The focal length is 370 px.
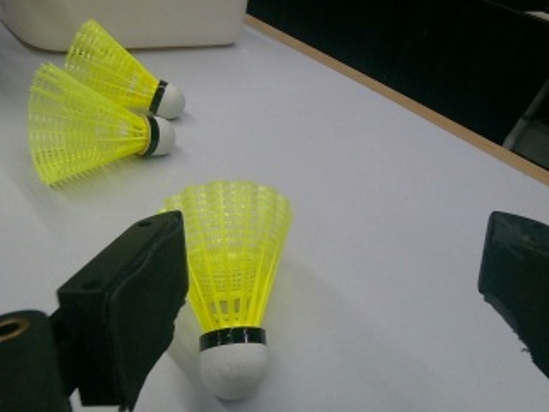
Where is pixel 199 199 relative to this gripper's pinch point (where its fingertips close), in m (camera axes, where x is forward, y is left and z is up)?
(0.046, 0.048, 0.009)

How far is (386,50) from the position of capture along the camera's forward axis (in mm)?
1442

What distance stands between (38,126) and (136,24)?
20.6 cm

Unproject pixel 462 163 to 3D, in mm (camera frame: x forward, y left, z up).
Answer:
(354, -185, 41)

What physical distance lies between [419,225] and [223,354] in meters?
0.179

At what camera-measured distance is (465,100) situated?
152.5 centimetres

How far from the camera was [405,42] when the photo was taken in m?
1.395

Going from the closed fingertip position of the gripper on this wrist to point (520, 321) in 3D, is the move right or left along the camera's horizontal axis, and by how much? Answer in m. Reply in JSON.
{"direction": "right", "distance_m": 0.038}

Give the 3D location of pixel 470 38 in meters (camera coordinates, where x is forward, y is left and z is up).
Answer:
(1.396, -0.766, 0.654)

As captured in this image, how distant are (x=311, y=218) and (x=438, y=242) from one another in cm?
9.1

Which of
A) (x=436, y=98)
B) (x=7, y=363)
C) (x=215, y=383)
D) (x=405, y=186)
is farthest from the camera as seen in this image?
(x=436, y=98)

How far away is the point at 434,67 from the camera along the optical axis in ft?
4.987

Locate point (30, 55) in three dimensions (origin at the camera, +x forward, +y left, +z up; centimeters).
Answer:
(34.4, 21.5, 13.3)

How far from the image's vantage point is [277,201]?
0.166 m

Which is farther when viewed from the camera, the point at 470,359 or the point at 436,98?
the point at 436,98

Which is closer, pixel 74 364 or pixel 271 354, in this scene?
pixel 74 364

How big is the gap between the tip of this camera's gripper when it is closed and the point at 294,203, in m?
0.143

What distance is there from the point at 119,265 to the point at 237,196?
0.090 metres

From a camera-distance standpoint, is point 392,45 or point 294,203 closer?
point 294,203

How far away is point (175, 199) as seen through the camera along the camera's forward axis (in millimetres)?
158

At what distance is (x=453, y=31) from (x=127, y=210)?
1.579 meters

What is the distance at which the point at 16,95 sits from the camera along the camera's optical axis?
0.954ft

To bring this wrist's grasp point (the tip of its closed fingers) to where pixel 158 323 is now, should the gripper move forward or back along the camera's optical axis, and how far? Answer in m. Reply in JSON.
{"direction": "back", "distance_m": 0.030}

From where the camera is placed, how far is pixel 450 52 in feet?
4.775

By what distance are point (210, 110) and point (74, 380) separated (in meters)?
0.289

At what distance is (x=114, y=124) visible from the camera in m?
0.231

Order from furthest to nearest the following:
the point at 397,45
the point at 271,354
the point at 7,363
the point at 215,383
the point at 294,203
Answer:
the point at 397,45
the point at 294,203
the point at 271,354
the point at 215,383
the point at 7,363
